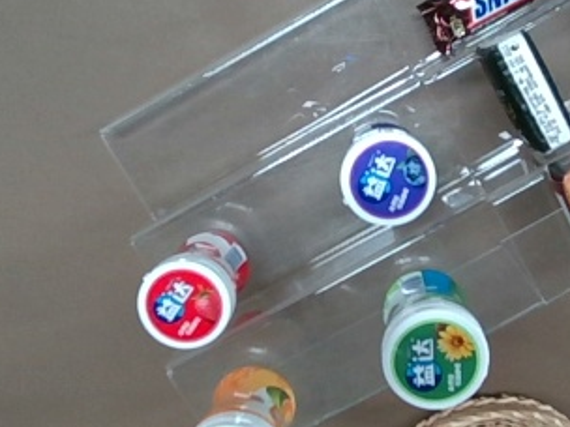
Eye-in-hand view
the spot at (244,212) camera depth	60 centimeters.
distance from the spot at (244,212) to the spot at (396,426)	22 centimeters.
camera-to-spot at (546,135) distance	41 centimeters.
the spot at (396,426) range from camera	62 centimeters.
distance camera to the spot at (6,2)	59 centimeters.
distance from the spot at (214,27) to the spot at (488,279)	28 centimeters.
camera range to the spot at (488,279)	50 centimeters.
